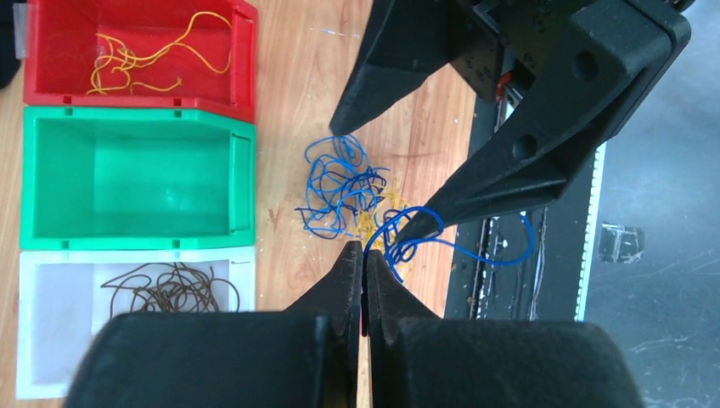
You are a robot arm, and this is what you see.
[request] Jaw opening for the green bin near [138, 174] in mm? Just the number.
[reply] 120
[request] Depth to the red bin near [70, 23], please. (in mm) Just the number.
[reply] 338
